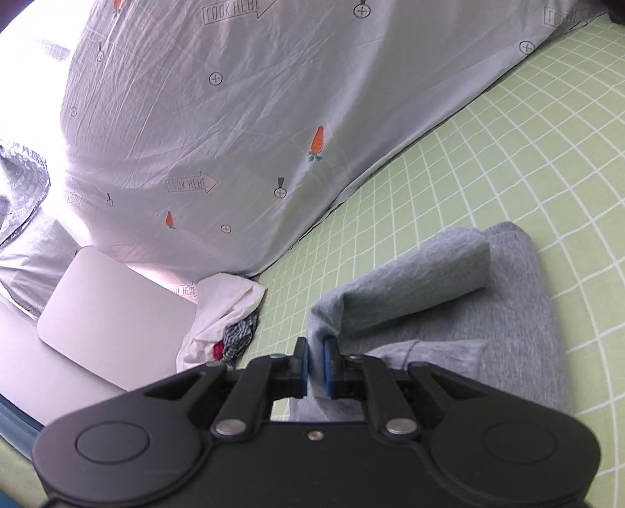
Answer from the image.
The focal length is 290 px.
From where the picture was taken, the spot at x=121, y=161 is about 594 millimetres away.
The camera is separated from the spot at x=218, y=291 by 876 millimetres.
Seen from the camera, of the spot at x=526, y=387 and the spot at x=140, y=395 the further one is the spot at x=526, y=387.
